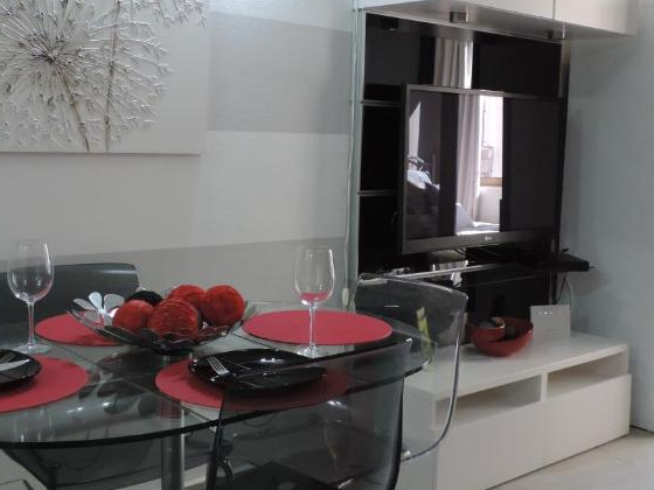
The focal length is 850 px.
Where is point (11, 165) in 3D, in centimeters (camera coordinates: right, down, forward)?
(-91, -23, 246)

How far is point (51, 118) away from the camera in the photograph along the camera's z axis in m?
2.49

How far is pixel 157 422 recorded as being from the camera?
59.9 inches

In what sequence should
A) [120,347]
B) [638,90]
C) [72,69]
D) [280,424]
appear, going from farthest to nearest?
[638,90]
[72,69]
[120,347]
[280,424]

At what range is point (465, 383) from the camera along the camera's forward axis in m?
2.99

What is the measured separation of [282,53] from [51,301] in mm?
1215

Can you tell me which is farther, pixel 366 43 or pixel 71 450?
pixel 366 43

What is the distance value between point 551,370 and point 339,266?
0.92 metres

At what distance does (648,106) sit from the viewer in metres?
3.66

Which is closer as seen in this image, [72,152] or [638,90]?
[72,152]

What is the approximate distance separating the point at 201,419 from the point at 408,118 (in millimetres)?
1887

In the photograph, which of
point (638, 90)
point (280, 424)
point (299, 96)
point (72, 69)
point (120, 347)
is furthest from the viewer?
point (638, 90)

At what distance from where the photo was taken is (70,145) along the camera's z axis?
2.54 meters

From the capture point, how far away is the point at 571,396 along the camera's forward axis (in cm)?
337

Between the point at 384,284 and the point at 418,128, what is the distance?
863 mm

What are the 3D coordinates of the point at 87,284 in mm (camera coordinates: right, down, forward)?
(-706, 114, 2509)

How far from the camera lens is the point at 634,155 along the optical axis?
3730 millimetres

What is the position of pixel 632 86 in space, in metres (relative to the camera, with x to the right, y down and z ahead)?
(1.34, -0.70, 3.71)

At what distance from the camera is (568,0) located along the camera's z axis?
3.30m

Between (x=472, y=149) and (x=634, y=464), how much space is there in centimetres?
139

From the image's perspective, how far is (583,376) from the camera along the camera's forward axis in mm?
3658

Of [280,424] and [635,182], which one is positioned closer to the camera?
[280,424]

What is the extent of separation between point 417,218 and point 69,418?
6.55ft
